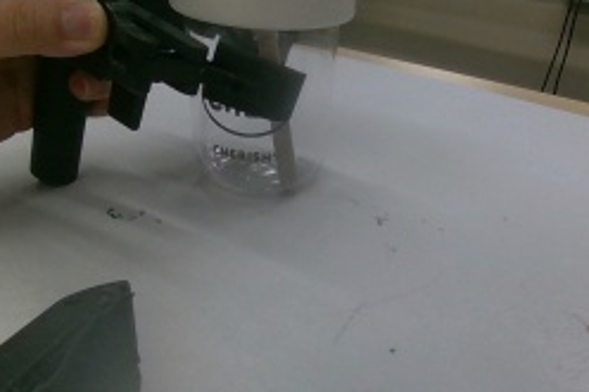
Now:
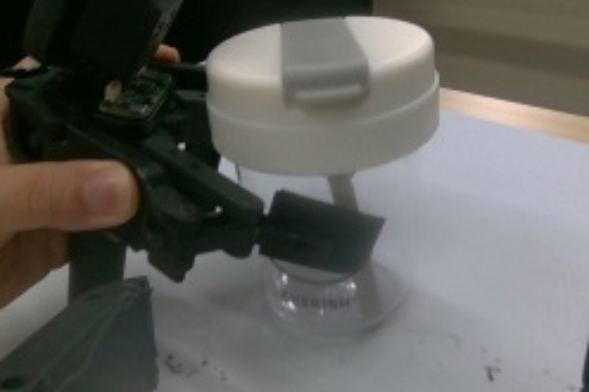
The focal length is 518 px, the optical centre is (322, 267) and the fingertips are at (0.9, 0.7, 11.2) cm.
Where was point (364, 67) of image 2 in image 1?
out of view
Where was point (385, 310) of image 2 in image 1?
[300, 180]
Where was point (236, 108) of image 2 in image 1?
out of view
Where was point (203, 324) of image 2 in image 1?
[143, 187]
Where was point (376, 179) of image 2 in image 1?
[300, 53]
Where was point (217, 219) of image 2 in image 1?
[170, 55]
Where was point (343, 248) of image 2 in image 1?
[272, 92]
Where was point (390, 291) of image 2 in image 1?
[303, 167]
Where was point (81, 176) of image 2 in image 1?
[59, 6]
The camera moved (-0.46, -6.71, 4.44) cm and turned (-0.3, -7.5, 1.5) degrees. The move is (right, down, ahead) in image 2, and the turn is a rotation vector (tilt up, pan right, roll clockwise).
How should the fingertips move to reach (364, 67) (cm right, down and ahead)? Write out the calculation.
In image 1: out of view, so can't triangulate
Depth by eye ≈ 14.9 cm
Right of the camera = (x - centre x) * depth / focal length = (364 - 322) * 14.9 / 518 = 1.2 cm
Down from the camera = (y - centre y) * depth / focal length = (67 - 267) * 14.9 / 518 = -5.8 cm
Offset = (right, down, depth) - fingertips = (1.2, -5.8, 14.9) - (0.9, 0.7, 11.2) = (0.3, -6.5, 3.7) cm
If I closed now, would that point be between the fingertips? no
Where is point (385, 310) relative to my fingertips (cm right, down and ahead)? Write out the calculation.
In image 1: (300, 180)
Lens distortion: small
Without the rotation = (300, 180) rotated by (0.3, 7.5, -1.5) degrees = (366, 177)
Disparity in y = 177 - 310 = -133 px
Pixels from centre = 177 - 267 = -90 px
Depth = (focal length * move down - pixels from centre * move ahead) / disparity = (518 * (-6.71) - (-90) * 4.44) / (-133) = (-3475.78 - (-399.6)) / (-133) = -3076.18 / (-133) = 23.1 cm
Right of the camera = (x - centre x) * depth / focal length = (385 - 322) * 23.1 / 518 = 2.8 cm
Down from the camera = (y - centre y) * depth / focal length = (310 - 267) * 23.1 / 518 = 1.9 cm
Offset = (right, down, depth) - fingertips = (2.8, 1.9, 23.1) - (0.9, 0.7, 11.2) = (1.9, 1.2, 11.9) cm
If I closed now, would that point be between the fingertips? no
